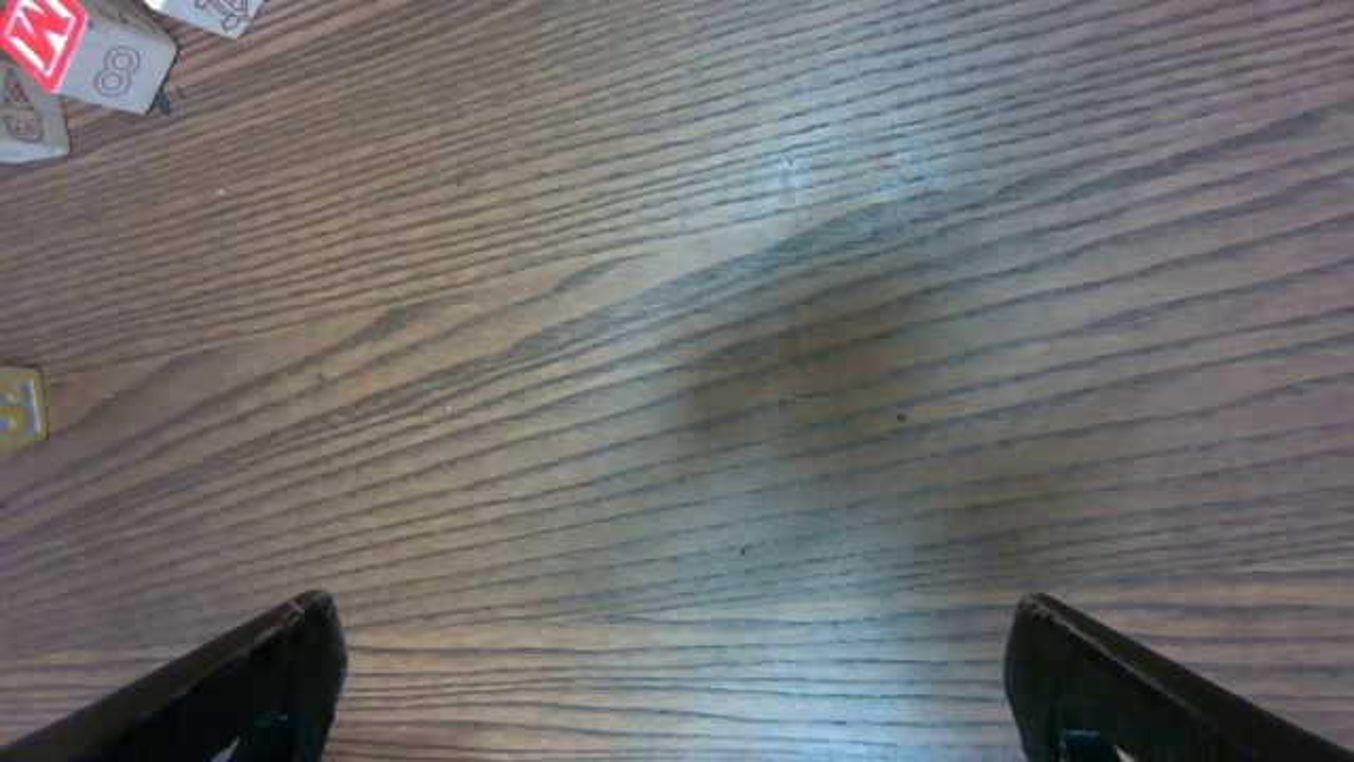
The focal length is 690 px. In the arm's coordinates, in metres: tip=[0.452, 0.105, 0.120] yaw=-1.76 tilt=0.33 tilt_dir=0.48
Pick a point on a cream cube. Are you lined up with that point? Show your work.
Cream cube: at (45, 136)
Where the gripper would land: (756, 423)
Gap right in the picture ≈ -0.269 m
Gap up in the picture ≈ 0.097 m
Picture right, in the arm's axes = (cos(yaw), sin(yaw)) = (cos(-1.76), sin(-1.76)) = (-0.188, -0.982)
Picture up, in the arm's axes = (-sin(yaw), cos(yaw)) = (0.982, -0.188)
Move = gap right × picture right + gap up × picture up = -0.269 × (-0.188, -0.982) + 0.097 × (0.982, -0.188) = (0.146, 0.246) m
Target = tip + move = (0.452, 0.105) + (0.146, 0.246) = (0.598, 0.351) m
Length of the move = √(0.146² + 0.246²) = 0.286 m
Lined up (within 0.02 m)? 0.286 ≥ 0.02, so no
